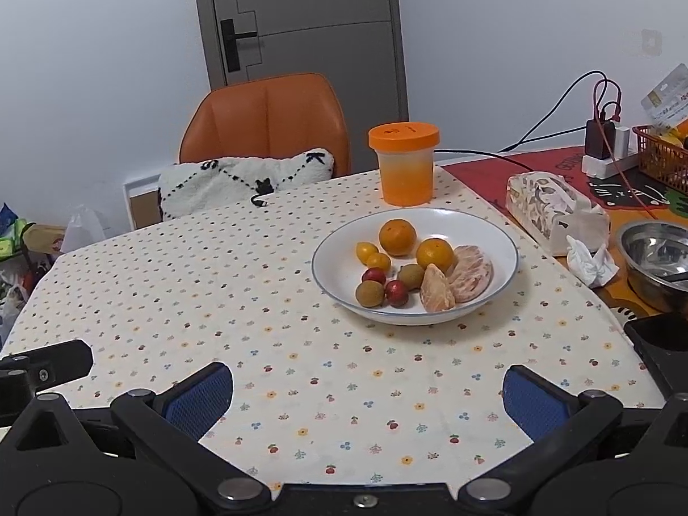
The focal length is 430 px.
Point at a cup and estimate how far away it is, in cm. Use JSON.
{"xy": [405, 145], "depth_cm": 55.2}
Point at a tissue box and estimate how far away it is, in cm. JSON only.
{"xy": [540, 201], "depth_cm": 46.1}
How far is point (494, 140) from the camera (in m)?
1.341
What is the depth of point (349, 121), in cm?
187.8
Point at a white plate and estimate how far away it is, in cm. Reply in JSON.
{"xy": [339, 271], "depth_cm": 44.5}
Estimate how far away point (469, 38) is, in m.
1.276
